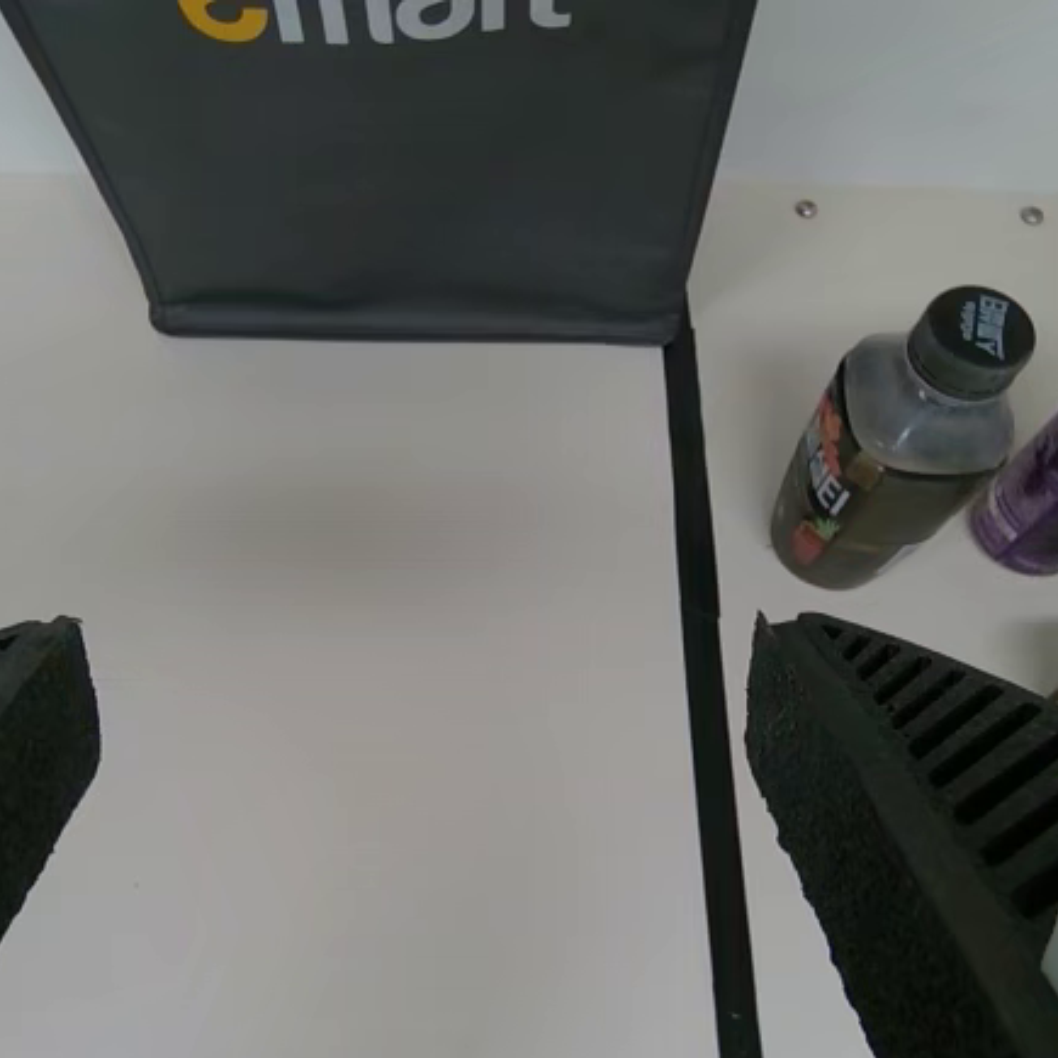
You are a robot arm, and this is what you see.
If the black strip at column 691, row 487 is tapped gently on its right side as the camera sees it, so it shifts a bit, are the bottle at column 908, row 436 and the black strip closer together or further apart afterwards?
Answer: further apart
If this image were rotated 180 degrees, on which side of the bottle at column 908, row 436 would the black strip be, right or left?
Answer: right
